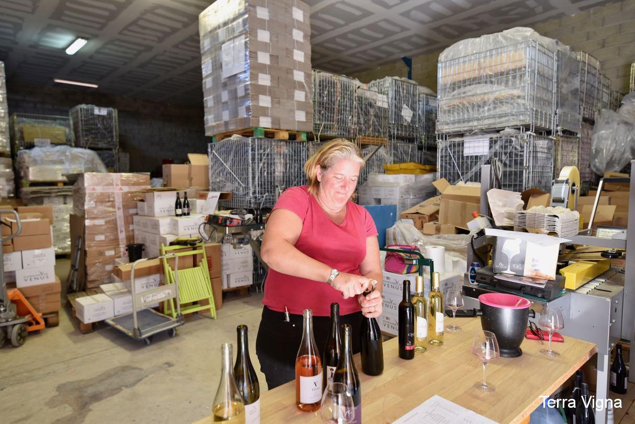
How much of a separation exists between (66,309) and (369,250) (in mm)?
4457

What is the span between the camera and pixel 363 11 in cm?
666

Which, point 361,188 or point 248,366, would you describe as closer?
point 248,366

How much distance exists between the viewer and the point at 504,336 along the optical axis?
1546mm

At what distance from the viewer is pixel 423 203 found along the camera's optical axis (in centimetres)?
550

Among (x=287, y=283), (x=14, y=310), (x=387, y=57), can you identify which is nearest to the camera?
(x=287, y=283)

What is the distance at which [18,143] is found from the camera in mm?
8164

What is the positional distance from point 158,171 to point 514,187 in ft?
29.5

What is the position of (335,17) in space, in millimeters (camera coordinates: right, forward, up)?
(314, 6887, 3337)

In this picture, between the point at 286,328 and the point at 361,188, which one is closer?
the point at 286,328

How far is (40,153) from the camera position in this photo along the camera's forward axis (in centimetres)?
740

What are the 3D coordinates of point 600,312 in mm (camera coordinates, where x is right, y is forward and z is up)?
(1480, 2107, -528)

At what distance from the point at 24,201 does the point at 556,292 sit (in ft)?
28.4

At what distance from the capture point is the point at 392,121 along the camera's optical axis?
6.62 m

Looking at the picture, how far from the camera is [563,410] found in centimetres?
200

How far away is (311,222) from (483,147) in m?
3.75

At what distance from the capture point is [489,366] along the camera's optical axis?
1.49 meters

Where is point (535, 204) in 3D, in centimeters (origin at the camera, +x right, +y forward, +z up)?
(191, 352, 6)

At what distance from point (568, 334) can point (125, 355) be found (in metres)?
3.37

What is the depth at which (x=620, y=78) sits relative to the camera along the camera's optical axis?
6.11 meters

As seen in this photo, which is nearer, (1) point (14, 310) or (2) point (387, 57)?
(1) point (14, 310)

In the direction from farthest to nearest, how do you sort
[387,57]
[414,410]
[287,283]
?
[387,57]
[287,283]
[414,410]

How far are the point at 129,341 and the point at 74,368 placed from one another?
57cm
